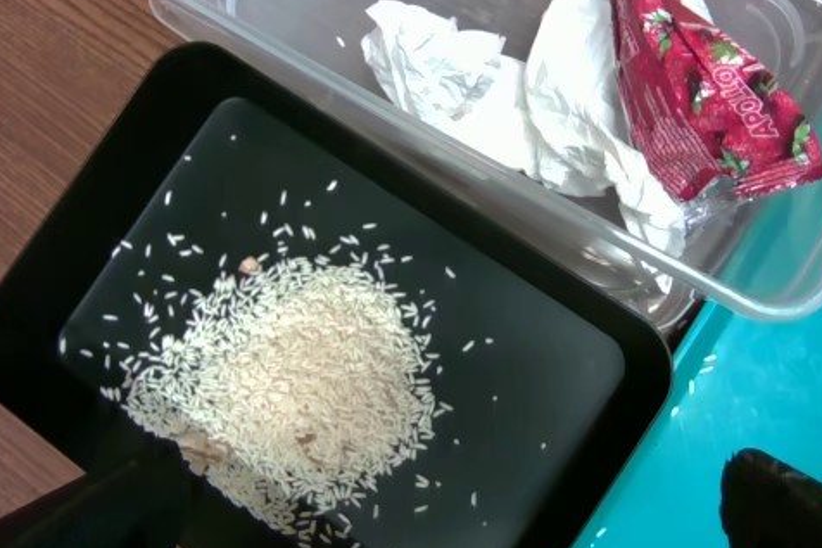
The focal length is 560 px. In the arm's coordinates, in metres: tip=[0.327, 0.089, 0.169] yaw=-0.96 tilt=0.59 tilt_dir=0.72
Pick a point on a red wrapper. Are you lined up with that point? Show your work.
Red wrapper: at (719, 125)
Going straight down, the gripper lands at: (481, 389)
Error right in the picture ≈ 0.090 m
Error up in the picture ≈ 0.103 m
Picture right, in the arm's axes = (cos(yaw), sin(yaw)) = (cos(-0.96), sin(-0.96)) = (0.574, -0.819)
Picture up, in the arm's axes = (-sin(yaw), cos(yaw)) = (0.819, 0.574)
Move = error right × picture right + error up × picture up = 0.090 × (0.574, -0.819) + 0.103 × (0.819, 0.574) = (0.136, -0.015) m
Goal = tip + move = (0.327, 0.089) + (0.136, -0.015) = (0.463, 0.074) m
Length of the move = √(0.136² + (-0.015)²) = 0.137 m
Lined up (within 0.02 m)? 0.137 ≥ 0.02, so no
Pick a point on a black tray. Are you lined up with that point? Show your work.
Black tray: at (197, 83)
Going straight down, the gripper lands at: (481, 389)
Error right in the picture ≈ -0.140 m
Error up in the picture ≈ 0.147 m
Picture right, in the arm's axes = (cos(yaw), sin(yaw)) = (cos(-0.96), sin(-0.96)) = (0.574, -0.819)
Picture up, in the arm's axes = (-sin(yaw), cos(yaw)) = (0.819, 0.574)
Move = error right × picture right + error up × picture up = -0.140 × (0.574, -0.819) + 0.147 × (0.819, 0.574) = (0.040, 0.199) m
Goal = tip + move = (0.327, 0.089) + (0.040, 0.199) = (0.367, 0.288) m
Length of the move = √(0.040² + 0.199²) = 0.203 m
Lined up (within 0.02 m)? 0.203 ≥ 0.02, so no
